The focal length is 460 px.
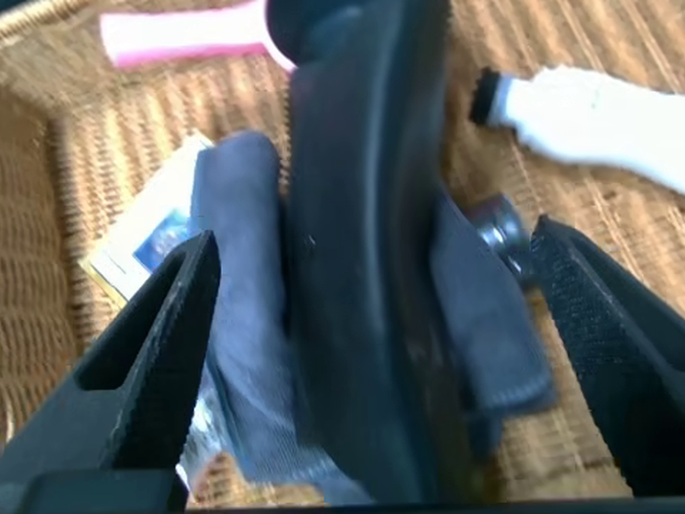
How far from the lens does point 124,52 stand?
21.0 cm

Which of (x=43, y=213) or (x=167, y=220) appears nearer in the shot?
(x=167, y=220)

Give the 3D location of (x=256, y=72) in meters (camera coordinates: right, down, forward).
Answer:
(-0.053, -0.112, 0.279)

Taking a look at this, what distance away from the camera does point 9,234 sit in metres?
0.235

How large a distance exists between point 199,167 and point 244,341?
0.083 meters

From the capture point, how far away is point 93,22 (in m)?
0.248

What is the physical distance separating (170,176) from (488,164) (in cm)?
17.0

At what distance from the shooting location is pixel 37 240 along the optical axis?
0.253 m

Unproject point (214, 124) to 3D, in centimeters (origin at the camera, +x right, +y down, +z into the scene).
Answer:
(-7.7, -7.9, 27.6)

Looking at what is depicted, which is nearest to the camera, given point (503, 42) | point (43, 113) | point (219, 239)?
point (219, 239)

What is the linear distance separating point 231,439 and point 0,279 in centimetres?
14.3

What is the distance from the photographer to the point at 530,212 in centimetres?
23.6

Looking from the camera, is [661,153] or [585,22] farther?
[585,22]

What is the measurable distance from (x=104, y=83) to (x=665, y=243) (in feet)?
1.080

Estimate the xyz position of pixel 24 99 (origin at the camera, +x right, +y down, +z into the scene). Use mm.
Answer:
(-191, -95, 272)

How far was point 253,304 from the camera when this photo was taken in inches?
6.85

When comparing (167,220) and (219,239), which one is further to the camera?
(167,220)

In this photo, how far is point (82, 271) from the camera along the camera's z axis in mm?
267

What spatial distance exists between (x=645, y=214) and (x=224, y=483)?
248 millimetres

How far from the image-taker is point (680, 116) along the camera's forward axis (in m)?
0.200

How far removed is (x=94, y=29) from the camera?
252 millimetres

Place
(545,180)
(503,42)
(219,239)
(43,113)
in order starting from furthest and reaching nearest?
(43,113), (503,42), (545,180), (219,239)

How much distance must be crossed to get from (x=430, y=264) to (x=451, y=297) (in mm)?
15
